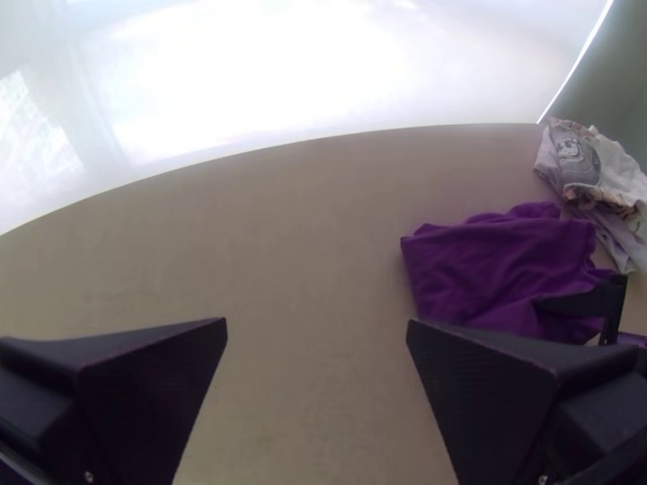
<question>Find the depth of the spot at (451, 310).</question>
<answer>Approximately 26.9 cm.</answer>
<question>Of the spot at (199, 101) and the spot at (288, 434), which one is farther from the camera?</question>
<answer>The spot at (199, 101).</answer>
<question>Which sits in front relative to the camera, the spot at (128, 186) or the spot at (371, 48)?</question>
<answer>The spot at (128, 186).</answer>
